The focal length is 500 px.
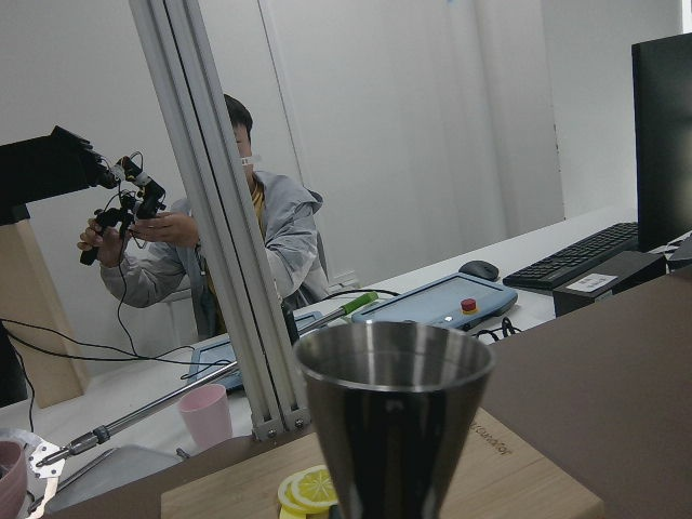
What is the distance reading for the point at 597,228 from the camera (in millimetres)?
1399

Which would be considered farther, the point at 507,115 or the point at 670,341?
the point at 507,115

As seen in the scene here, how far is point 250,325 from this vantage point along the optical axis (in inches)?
21.59

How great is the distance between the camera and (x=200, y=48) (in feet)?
1.57

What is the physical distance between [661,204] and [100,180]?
106.8 centimetres

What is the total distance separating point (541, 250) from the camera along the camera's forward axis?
1326mm

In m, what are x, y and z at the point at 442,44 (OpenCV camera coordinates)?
(0.493, -1.117, 2.581)

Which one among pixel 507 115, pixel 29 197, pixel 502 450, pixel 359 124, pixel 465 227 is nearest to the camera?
pixel 502 450

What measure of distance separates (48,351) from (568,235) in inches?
51.87

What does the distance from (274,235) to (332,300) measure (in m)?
0.23

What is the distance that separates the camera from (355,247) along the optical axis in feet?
8.87

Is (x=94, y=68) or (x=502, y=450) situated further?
(x=94, y=68)

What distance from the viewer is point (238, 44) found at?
233.6 cm

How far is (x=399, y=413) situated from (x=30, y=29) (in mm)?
2526

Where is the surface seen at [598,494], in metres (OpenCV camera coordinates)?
(0.203, 0.188, 0.404)

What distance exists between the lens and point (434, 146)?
2.74 meters

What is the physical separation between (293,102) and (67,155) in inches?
62.30

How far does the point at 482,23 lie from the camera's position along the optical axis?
2.32 metres

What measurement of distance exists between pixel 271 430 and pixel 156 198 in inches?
30.17

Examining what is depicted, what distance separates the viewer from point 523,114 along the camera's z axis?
2.27 metres

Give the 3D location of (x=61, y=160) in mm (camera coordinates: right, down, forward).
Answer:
(-575, -205, 1011)

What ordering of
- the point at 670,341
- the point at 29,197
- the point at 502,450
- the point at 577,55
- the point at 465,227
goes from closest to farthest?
the point at 502,450
the point at 670,341
the point at 29,197
the point at 577,55
the point at 465,227
